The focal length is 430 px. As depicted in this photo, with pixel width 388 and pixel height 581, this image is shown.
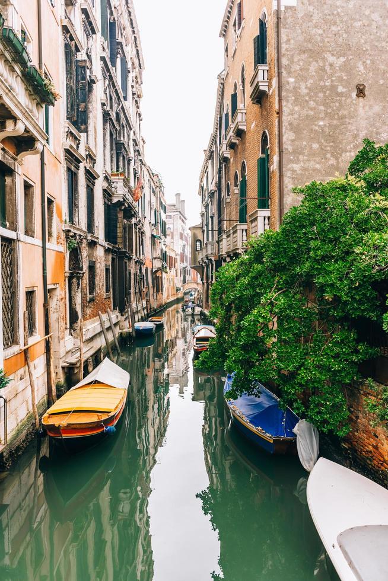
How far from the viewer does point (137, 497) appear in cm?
669

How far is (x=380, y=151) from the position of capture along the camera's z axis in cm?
761

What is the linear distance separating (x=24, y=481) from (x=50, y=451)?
81 centimetres

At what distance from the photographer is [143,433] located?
947 centimetres

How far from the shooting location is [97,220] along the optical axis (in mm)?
15547

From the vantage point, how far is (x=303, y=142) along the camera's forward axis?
10.2 m

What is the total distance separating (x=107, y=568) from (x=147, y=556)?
0.49 metres

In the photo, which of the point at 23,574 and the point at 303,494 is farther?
the point at 303,494

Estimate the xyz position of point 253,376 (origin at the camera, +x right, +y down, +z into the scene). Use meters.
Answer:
(0.95, 1.37, 6.85)

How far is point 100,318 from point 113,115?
918cm

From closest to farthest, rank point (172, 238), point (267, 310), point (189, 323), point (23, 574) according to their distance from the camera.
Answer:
1. point (23, 574)
2. point (267, 310)
3. point (189, 323)
4. point (172, 238)

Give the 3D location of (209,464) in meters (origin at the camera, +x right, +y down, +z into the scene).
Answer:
(0.29, 3.16, 7.78)

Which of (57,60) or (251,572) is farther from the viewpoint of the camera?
(57,60)

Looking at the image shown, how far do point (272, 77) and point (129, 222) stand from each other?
1288cm

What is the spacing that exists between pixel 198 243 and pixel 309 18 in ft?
68.3

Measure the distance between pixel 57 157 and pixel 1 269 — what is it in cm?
485

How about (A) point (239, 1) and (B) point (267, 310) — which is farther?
(A) point (239, 1)

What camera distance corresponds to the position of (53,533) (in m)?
5.73

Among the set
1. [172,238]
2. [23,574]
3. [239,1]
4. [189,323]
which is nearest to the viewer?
[23,574]

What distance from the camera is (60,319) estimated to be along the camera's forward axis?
34.9 ft

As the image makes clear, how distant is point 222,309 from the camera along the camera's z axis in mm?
8164

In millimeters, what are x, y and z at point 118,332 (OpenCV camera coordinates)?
(-3375, 1881, 19266)

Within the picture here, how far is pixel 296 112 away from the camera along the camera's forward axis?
33.4 ft
